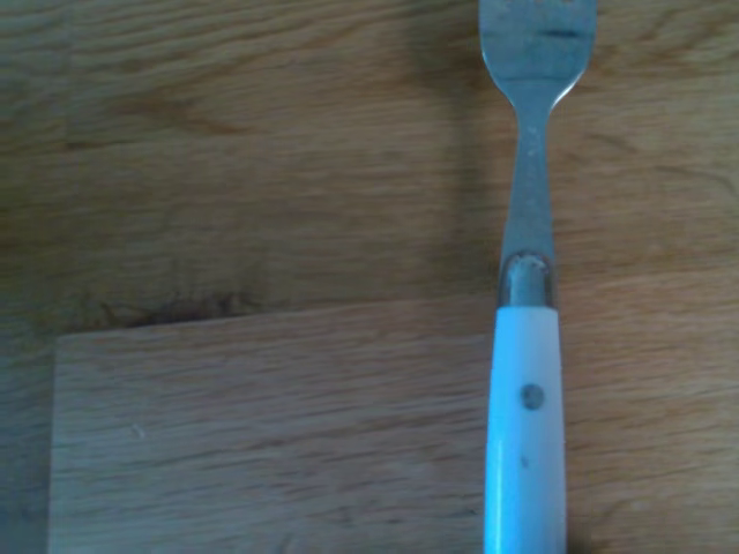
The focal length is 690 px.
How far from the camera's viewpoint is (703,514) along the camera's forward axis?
0.150 meters

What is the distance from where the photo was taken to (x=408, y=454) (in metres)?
0.155

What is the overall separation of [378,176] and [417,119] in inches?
0.76

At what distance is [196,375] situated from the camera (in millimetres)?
163

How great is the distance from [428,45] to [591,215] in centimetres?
6.4

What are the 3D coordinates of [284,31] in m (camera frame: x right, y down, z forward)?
(-0.026, -0.069, 0.193)

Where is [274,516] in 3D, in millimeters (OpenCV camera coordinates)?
(-23, 52, 152)

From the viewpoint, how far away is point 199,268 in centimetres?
17.2

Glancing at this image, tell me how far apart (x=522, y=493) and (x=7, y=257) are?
0.135m

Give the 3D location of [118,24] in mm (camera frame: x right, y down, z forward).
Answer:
(-73, -72, 195)

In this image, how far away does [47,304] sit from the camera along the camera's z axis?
17.0 cm

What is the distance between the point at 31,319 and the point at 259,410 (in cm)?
6.1

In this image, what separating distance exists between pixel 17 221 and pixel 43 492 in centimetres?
6.8

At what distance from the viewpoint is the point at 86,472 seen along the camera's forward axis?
0.157 metres

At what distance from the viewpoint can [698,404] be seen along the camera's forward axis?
0.157 m

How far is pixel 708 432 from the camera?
0.155m

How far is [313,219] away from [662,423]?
0.095 metres

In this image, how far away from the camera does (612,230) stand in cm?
17.1
